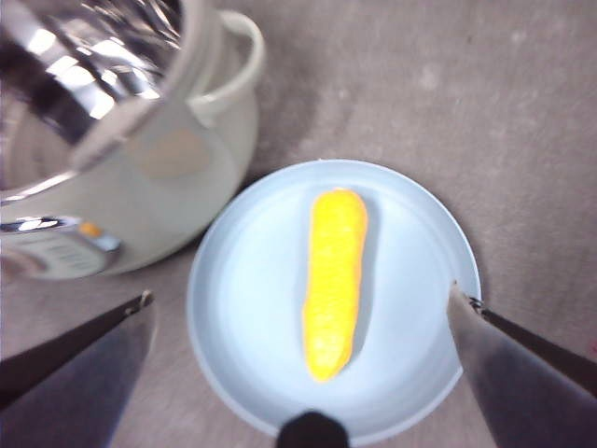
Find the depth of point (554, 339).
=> Looks like 10.7 in.
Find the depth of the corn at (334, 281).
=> Looks like 10.8 in.
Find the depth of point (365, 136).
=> Looks like 14.1 in.
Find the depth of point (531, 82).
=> Looks like 13.9 in.
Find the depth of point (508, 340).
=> Looks like 4.0 in.
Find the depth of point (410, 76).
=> Looks like 14.8 in.
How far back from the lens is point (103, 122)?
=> 14.6 in or so.
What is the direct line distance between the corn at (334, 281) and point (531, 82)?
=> My estimate is 9.6 in.
